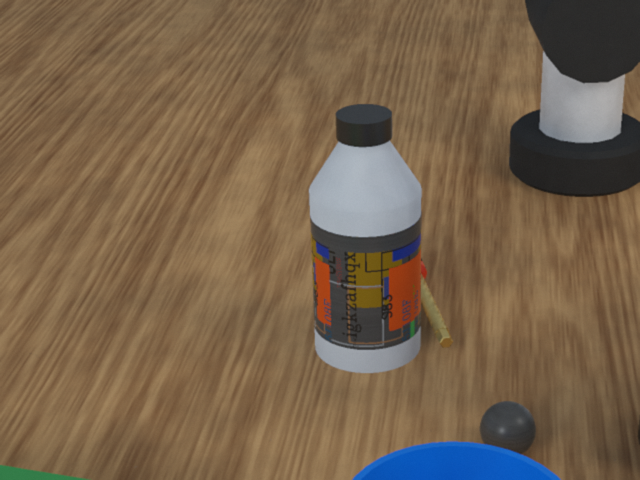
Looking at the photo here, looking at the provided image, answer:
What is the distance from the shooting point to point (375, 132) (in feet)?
2.123

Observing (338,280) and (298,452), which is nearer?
(298,452)

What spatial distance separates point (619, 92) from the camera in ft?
2.909

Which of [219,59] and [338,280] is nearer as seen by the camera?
[338,280]

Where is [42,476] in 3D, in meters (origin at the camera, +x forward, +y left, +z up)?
(0.570, 0.127, -0.108)

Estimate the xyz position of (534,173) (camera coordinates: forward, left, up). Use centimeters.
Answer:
(89.8, -15.5, 4.8)

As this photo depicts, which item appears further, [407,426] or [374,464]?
[407,426]

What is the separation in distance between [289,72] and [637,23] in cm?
40.1

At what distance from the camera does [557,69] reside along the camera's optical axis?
0.855 metres

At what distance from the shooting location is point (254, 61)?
1190mm

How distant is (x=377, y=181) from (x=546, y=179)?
0.275 metres

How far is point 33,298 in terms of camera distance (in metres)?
0.783

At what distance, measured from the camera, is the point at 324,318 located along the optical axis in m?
0.692

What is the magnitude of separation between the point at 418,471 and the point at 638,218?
16.56 inches

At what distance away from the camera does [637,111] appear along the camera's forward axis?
104.0cm

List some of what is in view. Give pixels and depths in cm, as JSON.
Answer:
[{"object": "ball", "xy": [508, 427], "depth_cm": 60.5}]

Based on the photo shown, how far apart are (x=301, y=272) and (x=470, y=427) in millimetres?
198

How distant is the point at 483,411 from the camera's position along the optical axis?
65.7 centimetres
